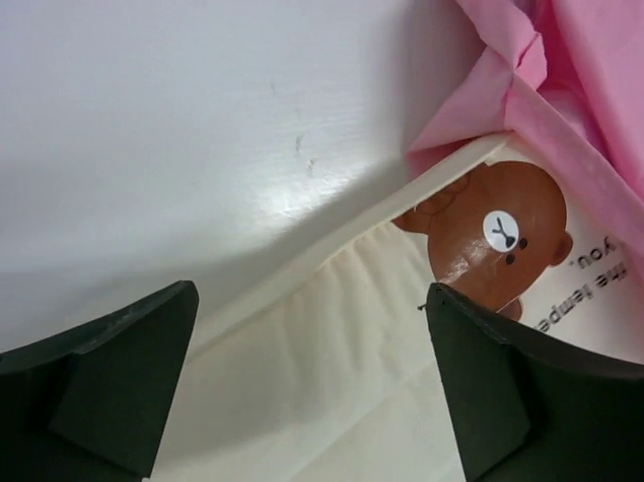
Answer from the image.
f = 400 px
**Question:** Which of pixel column 572, row 16 and pixel column 162, row 364 is at the front, depth-wise? Reply in plain English.
**Answer:** The nearer one is pixel column 162, row 364.

**Question:** Which of pixel column 425, row 148 and pixel column 11, row 332 is at the front, depth-wise? Reply in plain English.
**Answer:** The nearer one is pixel column 11, row 332.

**Question:** Which of pixel column 83, row 188 and pixel column 296, row 152 is at the front, depth-wise? Reply in plain English.
**Answer:** The nearer one is pixel column 83, row 188.

**Question:** Tell me the distance from the viewpoint to pixel column 18, row 319. (in centimetres) Reply in plain English.
**Answer:** Maybe 21.7cm.

**Question:** how far is pixel column 11, row 332 from pixel column 83, row 188 in real life
(in centimetres) Reply in plain English.
**Answer:** That's roughly 8.8cm.

